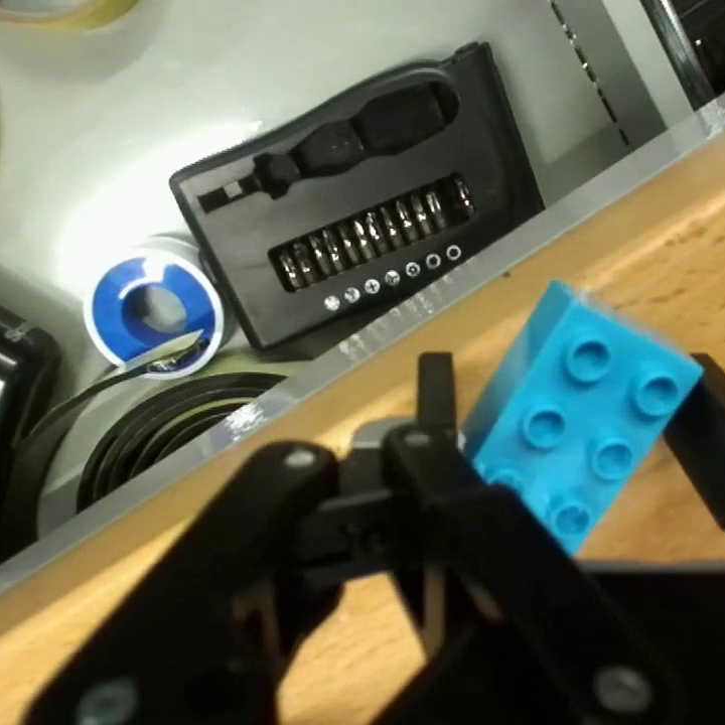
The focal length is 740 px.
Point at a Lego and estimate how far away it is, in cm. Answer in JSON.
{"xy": [585, 418], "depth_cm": 14.9}
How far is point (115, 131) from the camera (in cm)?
30.7
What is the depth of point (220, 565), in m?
0.09
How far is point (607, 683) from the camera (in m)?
0.07
